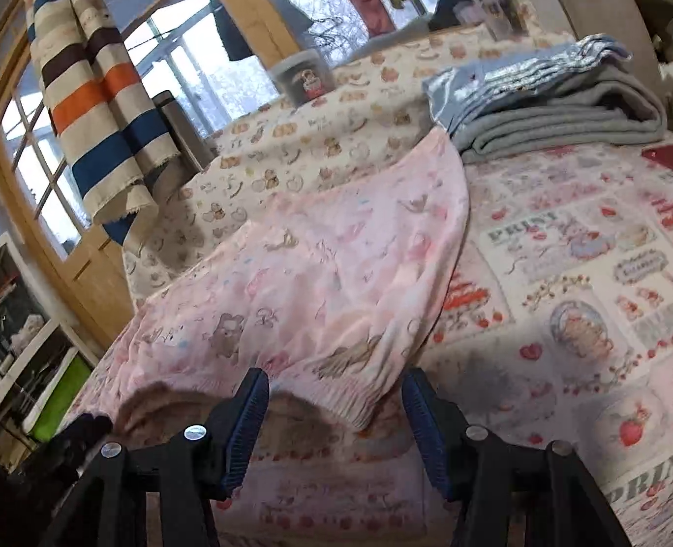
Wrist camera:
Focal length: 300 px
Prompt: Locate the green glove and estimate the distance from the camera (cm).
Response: not in frame

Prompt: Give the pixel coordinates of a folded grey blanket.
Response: <561, 111>

